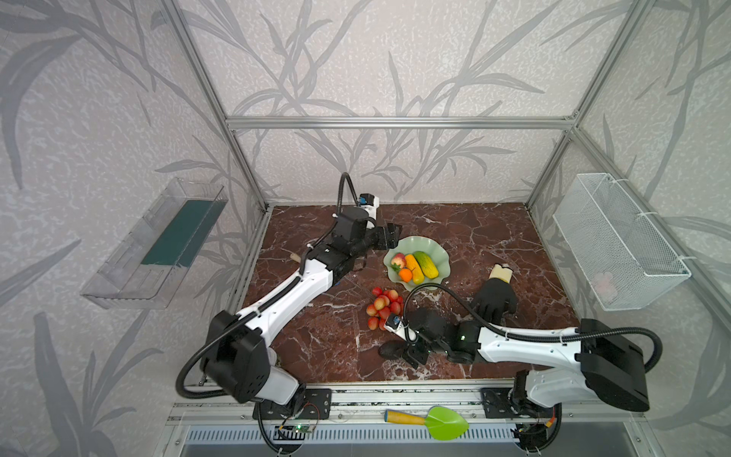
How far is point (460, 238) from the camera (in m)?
1.123
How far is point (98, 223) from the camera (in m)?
0.559
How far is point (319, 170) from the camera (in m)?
1.141
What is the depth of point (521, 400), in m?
0.659
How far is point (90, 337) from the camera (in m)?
0.548
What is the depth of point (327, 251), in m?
0.599
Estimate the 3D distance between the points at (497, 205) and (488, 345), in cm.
82.4
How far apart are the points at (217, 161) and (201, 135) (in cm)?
10.1
